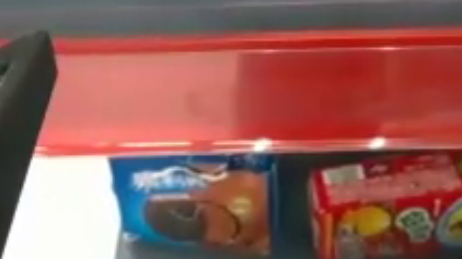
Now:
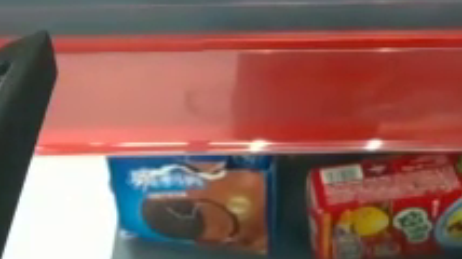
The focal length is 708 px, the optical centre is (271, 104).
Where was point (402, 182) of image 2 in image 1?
[404, 182]
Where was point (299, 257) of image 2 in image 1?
[301, 258]
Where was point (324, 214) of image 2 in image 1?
[326, 215]
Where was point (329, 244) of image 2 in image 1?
[331, 245]
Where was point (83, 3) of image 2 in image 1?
[82, 5]
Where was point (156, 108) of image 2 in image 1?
[155, 109]
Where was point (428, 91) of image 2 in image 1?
[425, 89]
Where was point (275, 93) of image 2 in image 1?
[276, 93]
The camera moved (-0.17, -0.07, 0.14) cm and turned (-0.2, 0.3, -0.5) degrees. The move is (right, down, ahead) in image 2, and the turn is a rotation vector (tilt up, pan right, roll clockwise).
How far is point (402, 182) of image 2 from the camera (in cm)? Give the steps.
Match in image 1: (404, 182)
Lens distortion: small
With the camera's turn undone = (404, 182) rotated by (0.2, -0.3, 0.5) degrees = (399, 181)
Disparity in x = 399 - 402 = -3 px, too small to triangulate
Depth ~ 51.1 cm
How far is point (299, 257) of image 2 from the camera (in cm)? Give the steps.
Match in image 1: (301, 258)
Lens distortion: small
With the camera's turn undone = (301, 258) rotated by (0.2, -0.3, 0.5) degrees = (296, 256)
Disparity in x = 296 - 299 = -3 px, too small to triangulate
Depth ~ 56.1 cm
